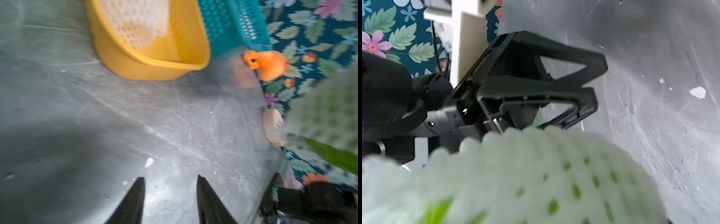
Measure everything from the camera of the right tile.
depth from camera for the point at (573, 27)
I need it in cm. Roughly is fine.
roughly 39 centimeters

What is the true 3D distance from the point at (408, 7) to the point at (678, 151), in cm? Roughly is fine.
roughly 60 centimeters

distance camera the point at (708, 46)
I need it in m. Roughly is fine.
roughly 0.24 meters

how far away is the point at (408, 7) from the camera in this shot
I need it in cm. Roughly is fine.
roughly 64 centimeters

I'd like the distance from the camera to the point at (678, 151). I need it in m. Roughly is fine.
roughly 0.27 meters

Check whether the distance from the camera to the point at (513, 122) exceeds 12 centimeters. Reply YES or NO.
YES

